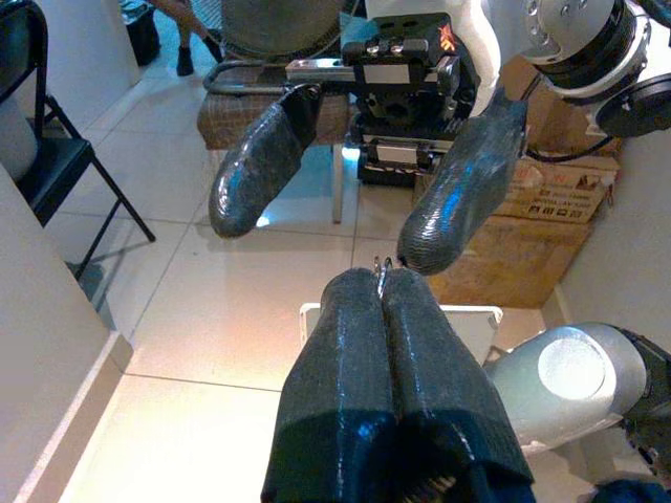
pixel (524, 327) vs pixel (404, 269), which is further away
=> Pixel (524, 327).
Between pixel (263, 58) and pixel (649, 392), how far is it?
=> 1104 millimeters.
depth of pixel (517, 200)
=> 875 millimeters.
